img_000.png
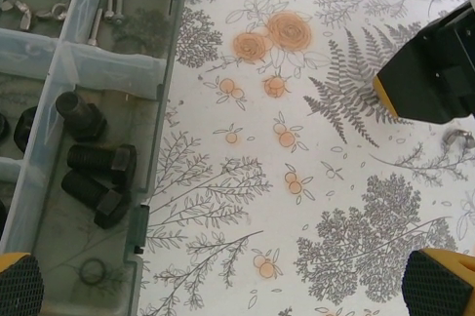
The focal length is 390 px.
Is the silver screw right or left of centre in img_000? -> left
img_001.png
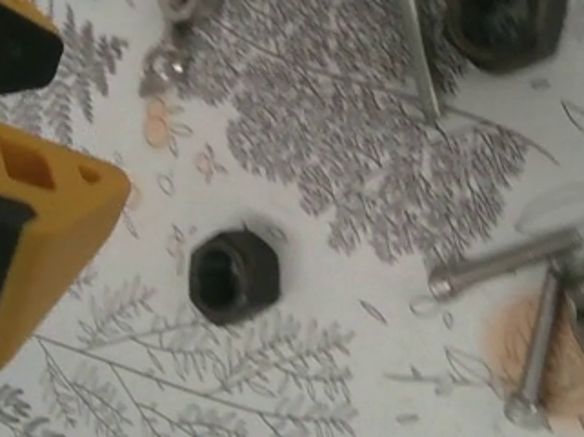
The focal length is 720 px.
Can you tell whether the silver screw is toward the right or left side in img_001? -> right
